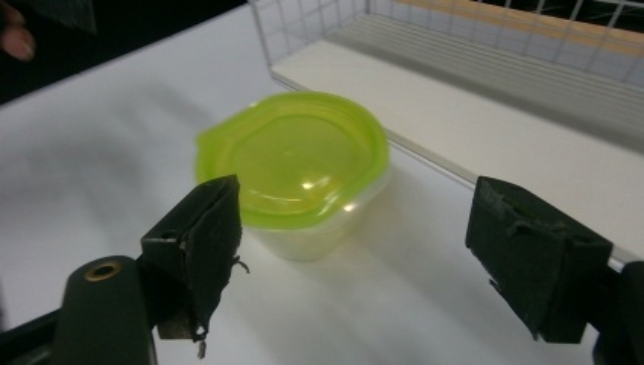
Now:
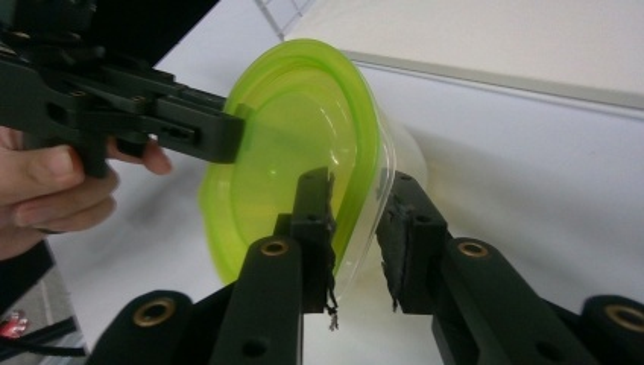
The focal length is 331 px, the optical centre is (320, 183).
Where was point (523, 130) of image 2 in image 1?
[426, 190]
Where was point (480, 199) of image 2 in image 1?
[385, 229]
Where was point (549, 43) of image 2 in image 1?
[456, 136]
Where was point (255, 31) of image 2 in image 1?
[248, 52]
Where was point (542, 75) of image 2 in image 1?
[447, 156]
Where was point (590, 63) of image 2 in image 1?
[476, 157]
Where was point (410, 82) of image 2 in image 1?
hidden
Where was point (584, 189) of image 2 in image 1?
[452, 238]
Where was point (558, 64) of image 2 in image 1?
[458, 152]
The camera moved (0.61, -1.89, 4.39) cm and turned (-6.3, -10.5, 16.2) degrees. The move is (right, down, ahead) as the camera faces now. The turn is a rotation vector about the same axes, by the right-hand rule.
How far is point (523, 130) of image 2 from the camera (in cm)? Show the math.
Match in image 1: (426, 190)
Lens distortion: small
With the camera's turn undone = (426, 190) rotated by (6.3, 10.5, -16.2) degrees = (491, 111)
Parallax in x = 491 - 523 = -32 px
Pixels from centre = 491 - 320 = 171 px
Depth = (focal length · move right - pixels from centre · move ahead) / parallax = (331 · 0.61 - 171 · 4.39) / (-32) = (201.91 - 750.69) / (-32) = -548.78 / (-32) = 17.1 cm
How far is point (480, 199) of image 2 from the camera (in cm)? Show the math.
Match in image 1: (385, 229)
Lens distortion: small
With the camera's turn undone = (385, 229) rotated by (6.3, 10.5, -16.2) degrees = (456, 165)
Parallax in y = 165 - 199 = -34 px
Pixels from centre = 165 - 183 = -18 px
Depth = (focal length · move down - pixels from centre · move ahead) / parallax = (331 · (-1.89) - (-18) · 4.39) / (-34) = (-625.59 - (-79.02)) / (-34) = -546.57 / (-34) = 16.1 cm
